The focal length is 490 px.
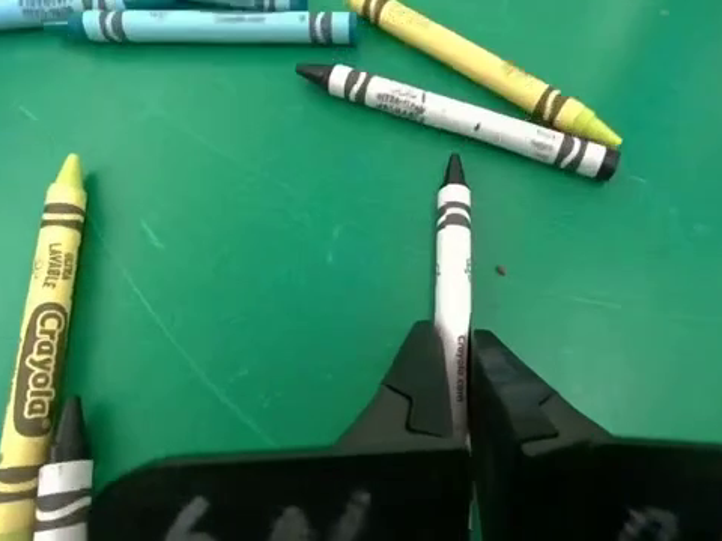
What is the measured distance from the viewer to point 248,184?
0.119 metres

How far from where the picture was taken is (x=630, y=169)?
0.111 metres

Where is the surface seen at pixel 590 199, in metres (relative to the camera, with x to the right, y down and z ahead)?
(0.054, -0.017, 0.110)

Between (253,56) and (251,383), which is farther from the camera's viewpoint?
(253,56)

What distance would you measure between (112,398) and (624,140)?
0.427 ft

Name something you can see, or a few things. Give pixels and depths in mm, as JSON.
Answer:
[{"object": "white crayon", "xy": [452, 257], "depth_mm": 104}]

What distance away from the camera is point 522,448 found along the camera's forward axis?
0.059m

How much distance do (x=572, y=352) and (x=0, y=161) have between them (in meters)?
0.140

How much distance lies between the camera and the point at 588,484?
4.1 centimetres

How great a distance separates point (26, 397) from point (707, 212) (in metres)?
0.152

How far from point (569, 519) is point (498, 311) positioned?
2.38 inches

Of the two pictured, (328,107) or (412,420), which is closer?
(412,420)

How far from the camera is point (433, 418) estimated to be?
6.7cm

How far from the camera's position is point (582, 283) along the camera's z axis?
104 mm

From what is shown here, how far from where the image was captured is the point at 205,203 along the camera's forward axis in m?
0.118

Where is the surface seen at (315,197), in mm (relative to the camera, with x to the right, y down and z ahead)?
(-10, -17, 117)

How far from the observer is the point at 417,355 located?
89 millimetres
